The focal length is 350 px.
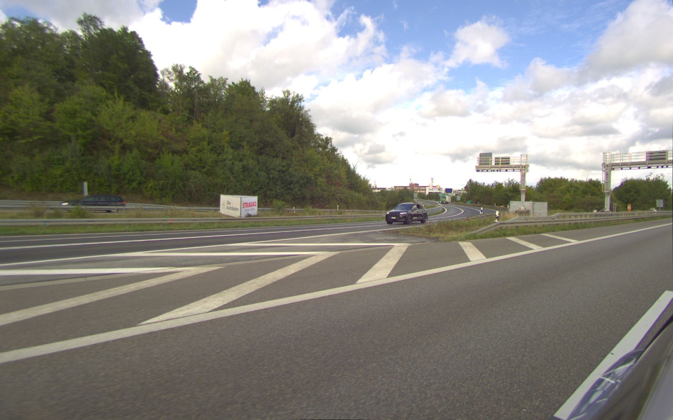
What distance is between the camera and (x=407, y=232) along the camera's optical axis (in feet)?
63.1

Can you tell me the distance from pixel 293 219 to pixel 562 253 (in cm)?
2203

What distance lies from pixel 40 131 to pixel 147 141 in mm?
10701

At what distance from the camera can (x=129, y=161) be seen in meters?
39.4

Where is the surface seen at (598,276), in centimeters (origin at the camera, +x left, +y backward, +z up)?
(-571, -746, -146)

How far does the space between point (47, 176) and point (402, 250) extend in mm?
37769

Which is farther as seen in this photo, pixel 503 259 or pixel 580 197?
pixel 580 197

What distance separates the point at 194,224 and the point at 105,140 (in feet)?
68.6

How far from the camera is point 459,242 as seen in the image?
14689 millimetres

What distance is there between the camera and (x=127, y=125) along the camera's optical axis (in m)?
46.7

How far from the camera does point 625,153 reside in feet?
126

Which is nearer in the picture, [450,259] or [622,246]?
[450,259]

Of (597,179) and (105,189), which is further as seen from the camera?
(597,179)

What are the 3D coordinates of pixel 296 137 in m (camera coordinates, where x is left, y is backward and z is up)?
(7.83, -75.89, 14.50)

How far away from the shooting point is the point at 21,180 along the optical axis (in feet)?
108

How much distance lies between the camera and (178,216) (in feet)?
88.3

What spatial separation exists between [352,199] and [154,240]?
60213 millimetres

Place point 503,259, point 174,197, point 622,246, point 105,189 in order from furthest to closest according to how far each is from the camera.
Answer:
point 174,197 → point 105,189 → point 622,246 → point 503,259

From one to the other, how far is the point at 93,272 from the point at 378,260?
6.91 m

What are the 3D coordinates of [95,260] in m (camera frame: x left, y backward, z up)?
(6.28, -9.24, -1.40)

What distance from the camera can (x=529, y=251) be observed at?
458 inches

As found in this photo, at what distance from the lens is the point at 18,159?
108ft

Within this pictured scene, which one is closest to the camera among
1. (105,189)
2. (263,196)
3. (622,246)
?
(622,246)
